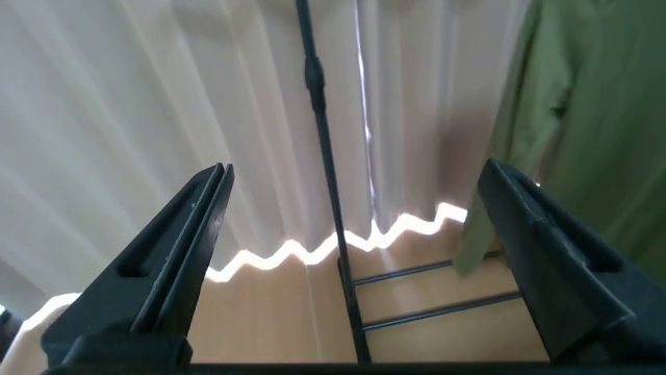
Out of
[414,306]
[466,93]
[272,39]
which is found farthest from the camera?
[414,306]

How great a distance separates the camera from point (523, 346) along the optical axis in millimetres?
1015

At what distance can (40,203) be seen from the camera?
0.976 m

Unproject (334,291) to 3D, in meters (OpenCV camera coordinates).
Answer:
(0.017, 0.374, 1.230)

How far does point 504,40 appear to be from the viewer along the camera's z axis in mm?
836

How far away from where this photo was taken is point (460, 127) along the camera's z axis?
3.285 ft

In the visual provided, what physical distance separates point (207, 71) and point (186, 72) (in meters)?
0.048

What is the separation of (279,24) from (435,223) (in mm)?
915

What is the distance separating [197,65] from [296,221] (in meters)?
0.586

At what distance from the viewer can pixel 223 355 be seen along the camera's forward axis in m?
1.127

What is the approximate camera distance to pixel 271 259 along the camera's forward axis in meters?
1.293

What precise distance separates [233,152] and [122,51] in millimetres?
345

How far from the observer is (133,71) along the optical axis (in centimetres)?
77.4

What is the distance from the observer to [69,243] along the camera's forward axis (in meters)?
1.094

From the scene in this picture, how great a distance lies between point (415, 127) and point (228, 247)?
754 millimetres

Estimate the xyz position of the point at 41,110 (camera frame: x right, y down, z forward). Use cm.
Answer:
(-68.4, -18.2, 80.1)

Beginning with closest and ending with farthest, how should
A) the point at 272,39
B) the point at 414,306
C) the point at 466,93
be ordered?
the point at 272,39 → the point at 466,93 → the point at 414,306

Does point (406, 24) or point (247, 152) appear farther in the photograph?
point (247, 152)

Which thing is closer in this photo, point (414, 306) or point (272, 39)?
point (272, 39)

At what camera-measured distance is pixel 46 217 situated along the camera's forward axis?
101.2cm

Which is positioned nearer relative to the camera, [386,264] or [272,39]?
[272,39]

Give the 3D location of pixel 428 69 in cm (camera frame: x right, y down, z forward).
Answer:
(25.1, -30.3, 86.8)

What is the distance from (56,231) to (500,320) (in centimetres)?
142.4
